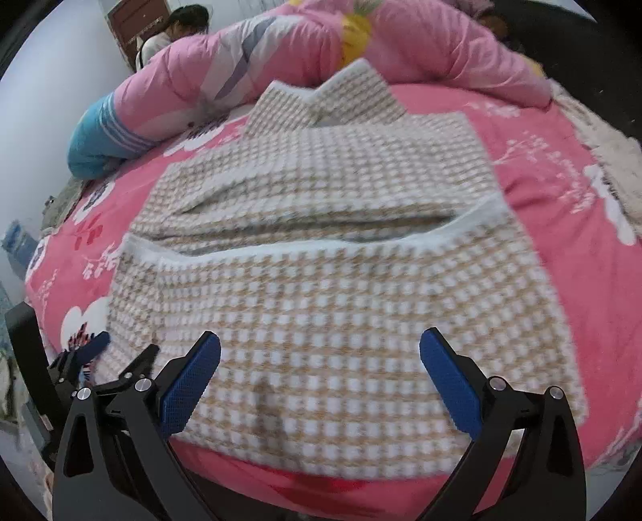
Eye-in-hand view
Find how much deeper point [145, 210] is than point [324, 221] in this image. (Unit: millimetres) Answer in JSON.
Answer:
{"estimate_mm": 61}
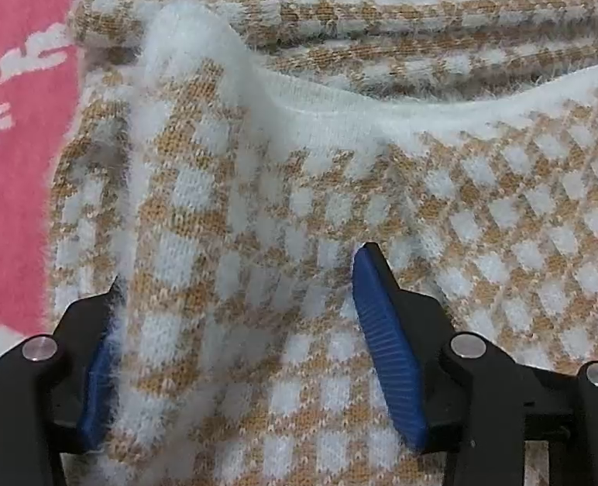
Find how much deeper point [524, 48] is than point [122, 319] in this image. (Unit: millimetres) Answer in JSON.
Answer:
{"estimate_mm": 46}
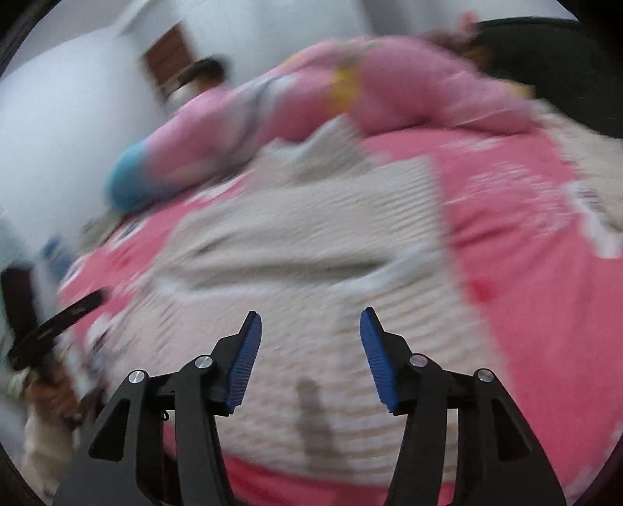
Find how much deeper point [393, 67] is than point [365, 417] in this image. (Unit: millimetres) Answer in JSON.
Answer:
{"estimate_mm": 274}
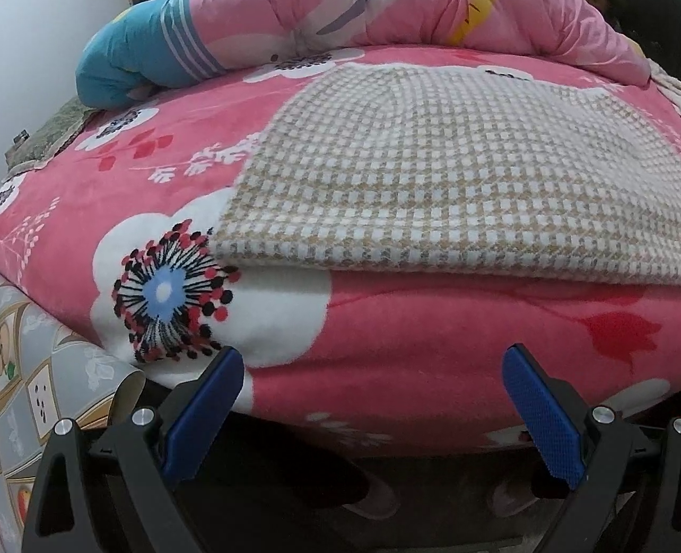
Find how much deeper point [629, 318] is than point [541, 395] in this image. (Unit: millimetres) Answer in JSON.
Answer:
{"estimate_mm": 85}
